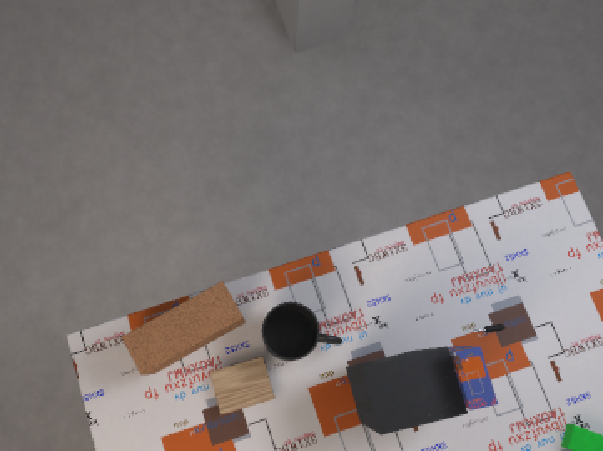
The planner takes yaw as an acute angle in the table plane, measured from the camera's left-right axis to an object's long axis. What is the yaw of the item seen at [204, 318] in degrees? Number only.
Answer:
30
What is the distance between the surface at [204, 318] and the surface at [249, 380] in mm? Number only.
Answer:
126
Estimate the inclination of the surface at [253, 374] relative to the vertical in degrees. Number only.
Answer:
90
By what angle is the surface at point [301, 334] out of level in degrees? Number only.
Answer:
1
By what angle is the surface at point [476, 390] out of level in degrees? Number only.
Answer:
11
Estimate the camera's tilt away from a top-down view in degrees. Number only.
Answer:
16
